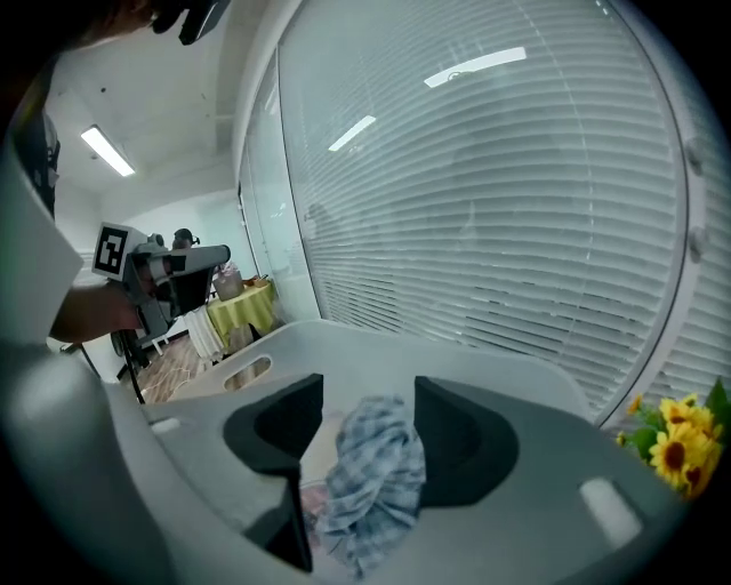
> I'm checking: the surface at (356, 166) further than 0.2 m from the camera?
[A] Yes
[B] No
[A] Yes
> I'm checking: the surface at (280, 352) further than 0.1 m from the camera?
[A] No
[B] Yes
[B] Yes
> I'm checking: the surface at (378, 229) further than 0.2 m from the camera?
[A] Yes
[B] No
[A] Yes
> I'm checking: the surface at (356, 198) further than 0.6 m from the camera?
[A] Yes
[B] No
[B] No
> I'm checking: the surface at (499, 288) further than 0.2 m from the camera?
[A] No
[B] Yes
[B] Yes
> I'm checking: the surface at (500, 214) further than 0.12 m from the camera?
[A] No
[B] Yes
[B] Yes
